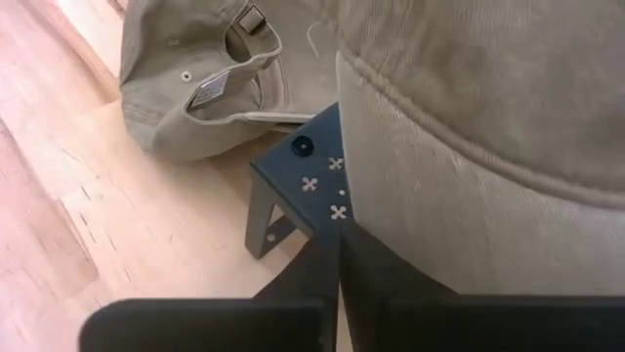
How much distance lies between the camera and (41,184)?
242mm

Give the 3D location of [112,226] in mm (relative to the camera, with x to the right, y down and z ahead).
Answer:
(-148, 36, 236)

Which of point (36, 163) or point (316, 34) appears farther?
point (316, 34)

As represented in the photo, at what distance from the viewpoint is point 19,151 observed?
9.86 inches

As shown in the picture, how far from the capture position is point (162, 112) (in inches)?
9.38

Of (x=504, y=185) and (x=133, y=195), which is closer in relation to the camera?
(x=504, y=185)

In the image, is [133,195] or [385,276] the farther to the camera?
[133,195]

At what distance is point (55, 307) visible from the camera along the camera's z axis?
20.6 centimetres

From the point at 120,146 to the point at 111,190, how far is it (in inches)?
1.63

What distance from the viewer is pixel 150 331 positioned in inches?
1.38

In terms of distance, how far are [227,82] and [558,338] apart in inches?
8.69

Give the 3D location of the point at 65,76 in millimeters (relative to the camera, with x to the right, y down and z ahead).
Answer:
(-226, -94, 290)

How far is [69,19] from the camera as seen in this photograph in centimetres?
32.3

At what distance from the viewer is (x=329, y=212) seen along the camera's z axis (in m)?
0.123

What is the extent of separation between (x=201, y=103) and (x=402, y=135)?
143mm

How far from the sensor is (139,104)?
0.248m

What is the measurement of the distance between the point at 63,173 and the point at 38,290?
3.51 inches

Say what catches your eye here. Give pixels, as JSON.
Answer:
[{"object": "dark perforated rack", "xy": [312, 168]}]
